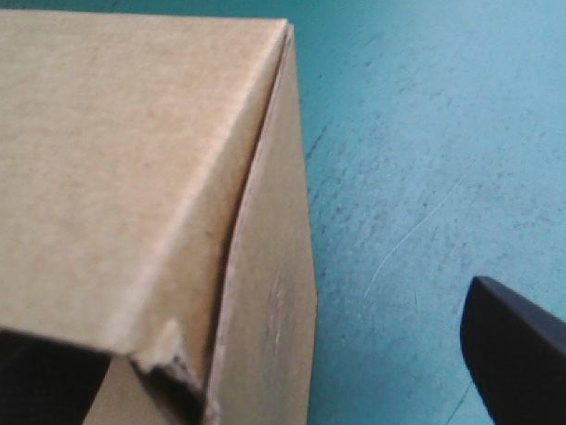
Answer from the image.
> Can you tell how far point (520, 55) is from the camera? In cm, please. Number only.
29.7
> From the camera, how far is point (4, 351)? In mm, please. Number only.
85
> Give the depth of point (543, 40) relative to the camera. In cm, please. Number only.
29.8
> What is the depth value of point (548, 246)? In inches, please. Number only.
10.4
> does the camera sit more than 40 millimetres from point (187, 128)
Yes
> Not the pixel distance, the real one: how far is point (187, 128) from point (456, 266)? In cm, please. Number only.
22.1
